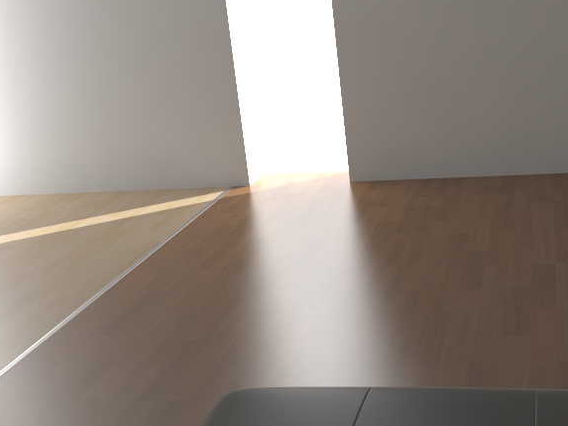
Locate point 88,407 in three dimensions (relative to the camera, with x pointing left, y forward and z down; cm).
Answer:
(69, 322, 69)

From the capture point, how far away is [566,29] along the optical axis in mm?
5149

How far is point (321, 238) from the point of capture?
187 inches

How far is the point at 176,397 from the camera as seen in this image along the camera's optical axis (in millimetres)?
3203

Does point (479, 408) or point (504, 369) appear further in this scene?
point (504, 369)

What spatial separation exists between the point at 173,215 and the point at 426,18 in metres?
1.99

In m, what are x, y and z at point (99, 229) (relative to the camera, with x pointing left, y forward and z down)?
(1.11, 5.44, 0.10)

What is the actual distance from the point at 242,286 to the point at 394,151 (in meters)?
1.90

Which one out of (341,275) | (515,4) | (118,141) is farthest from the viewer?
(118,141)

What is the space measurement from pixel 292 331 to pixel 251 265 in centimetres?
90

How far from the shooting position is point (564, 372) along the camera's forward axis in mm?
2997

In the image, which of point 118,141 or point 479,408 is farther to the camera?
point 118,141

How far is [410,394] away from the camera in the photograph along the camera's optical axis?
2292mm

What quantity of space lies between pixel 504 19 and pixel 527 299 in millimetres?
2258

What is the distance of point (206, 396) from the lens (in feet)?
10.4

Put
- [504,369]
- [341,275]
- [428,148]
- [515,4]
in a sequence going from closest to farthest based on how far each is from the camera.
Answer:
[504,369], [341,275], [515,4], [428,148]

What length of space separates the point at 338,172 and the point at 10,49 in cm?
244

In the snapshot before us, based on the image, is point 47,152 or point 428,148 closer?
point 428,148

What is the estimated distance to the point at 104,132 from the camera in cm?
623

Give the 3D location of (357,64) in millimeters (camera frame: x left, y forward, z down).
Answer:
(-469, 5576, -949)

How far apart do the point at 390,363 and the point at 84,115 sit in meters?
3.69

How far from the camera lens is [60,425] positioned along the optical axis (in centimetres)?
312

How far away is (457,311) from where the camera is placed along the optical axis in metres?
3.60
